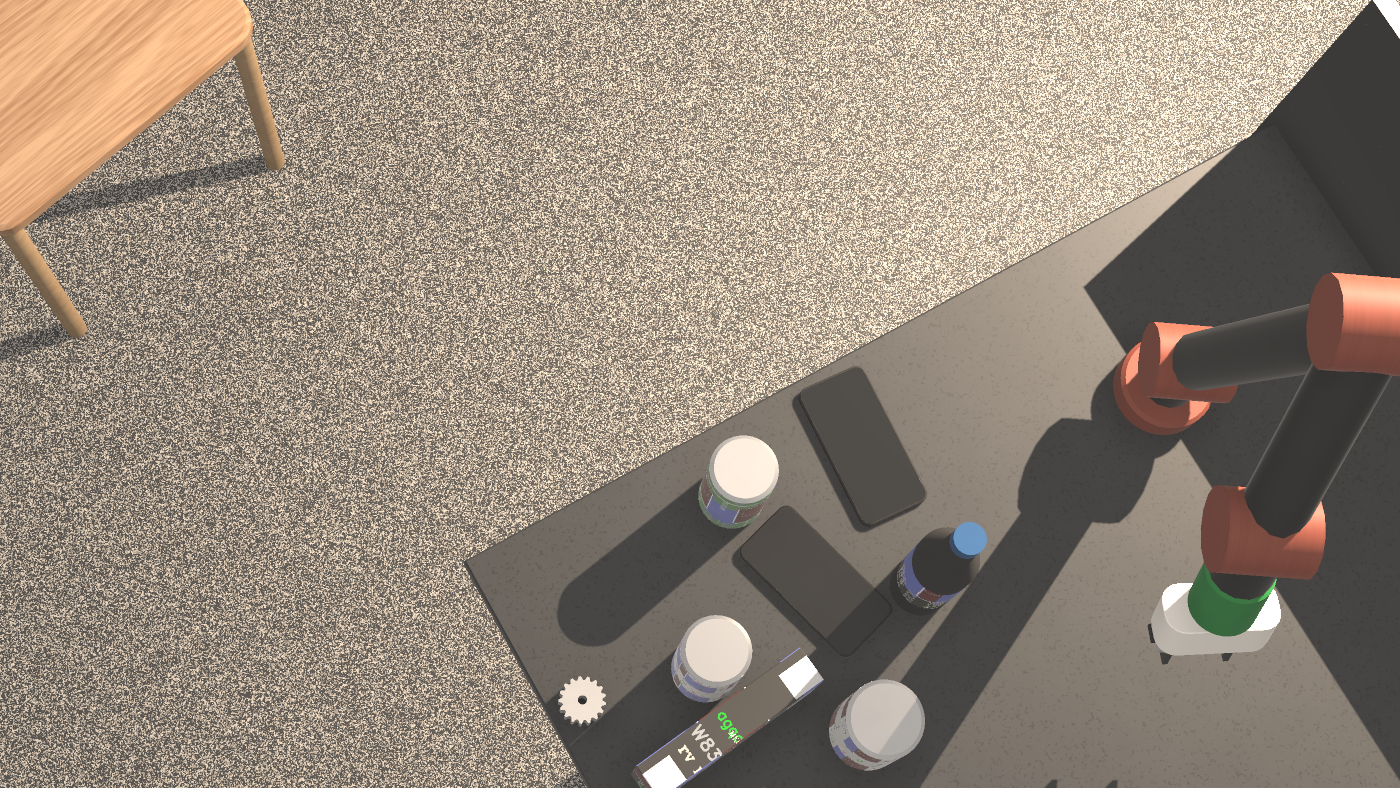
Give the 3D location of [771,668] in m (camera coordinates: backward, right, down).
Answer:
(-1.912, 0.067, 0.257)

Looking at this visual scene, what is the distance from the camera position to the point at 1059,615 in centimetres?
203.7

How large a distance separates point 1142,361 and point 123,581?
1530 mm

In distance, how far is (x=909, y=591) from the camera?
196.0cm

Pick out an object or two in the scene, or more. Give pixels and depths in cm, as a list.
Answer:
- phone (862, 446): 205.7 cm

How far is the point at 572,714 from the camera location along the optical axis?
194.5 cm

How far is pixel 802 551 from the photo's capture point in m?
2.022

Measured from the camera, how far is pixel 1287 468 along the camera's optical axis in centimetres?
163.8

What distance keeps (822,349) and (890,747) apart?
1.243 meters

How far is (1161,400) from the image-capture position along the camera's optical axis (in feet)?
6.746

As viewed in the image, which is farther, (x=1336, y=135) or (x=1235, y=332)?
(x=1336, y=135)

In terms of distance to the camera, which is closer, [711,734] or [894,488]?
[711,734]

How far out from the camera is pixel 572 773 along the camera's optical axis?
285.3 centimetres

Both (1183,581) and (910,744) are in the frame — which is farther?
(1183,581)

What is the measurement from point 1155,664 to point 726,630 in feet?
1.503

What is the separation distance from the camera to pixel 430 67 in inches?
122.86

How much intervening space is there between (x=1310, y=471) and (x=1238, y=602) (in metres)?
0.179

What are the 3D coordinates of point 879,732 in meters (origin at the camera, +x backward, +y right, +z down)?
(-1.879, 0.165, 0.311)
